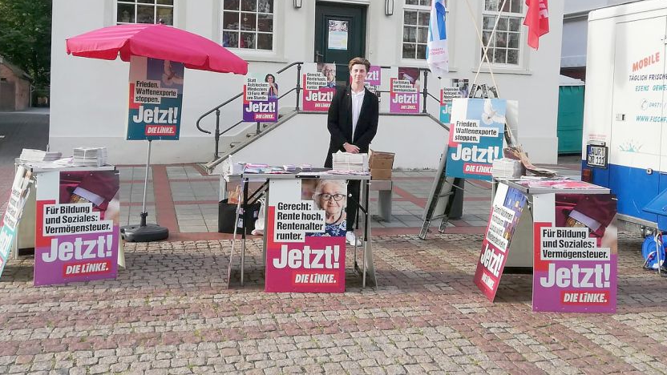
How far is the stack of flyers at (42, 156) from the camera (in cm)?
589.8
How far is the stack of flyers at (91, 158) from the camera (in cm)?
563.7
